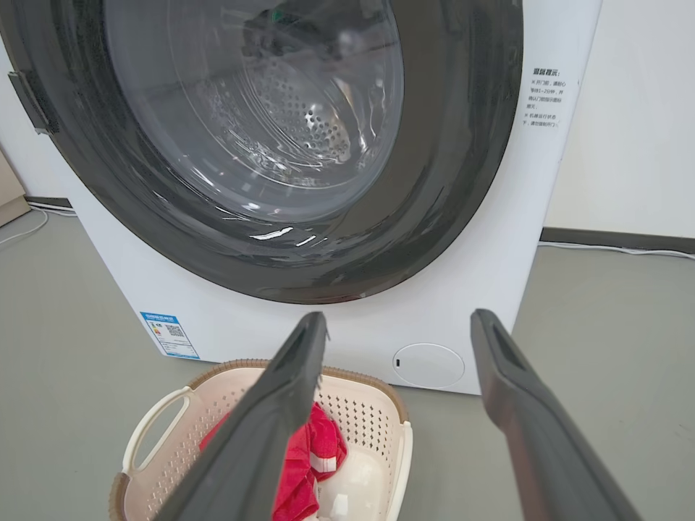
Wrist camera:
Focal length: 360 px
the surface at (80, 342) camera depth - 827 millimeters.
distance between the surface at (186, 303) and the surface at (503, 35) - 574 millimeters.
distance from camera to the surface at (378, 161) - 385 millimeters.
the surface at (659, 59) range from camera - 675 millimeters.
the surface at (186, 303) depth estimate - 619 millimeters.
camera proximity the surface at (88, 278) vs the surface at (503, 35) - The surface at (503, 35).
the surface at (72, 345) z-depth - 822 millimeters.
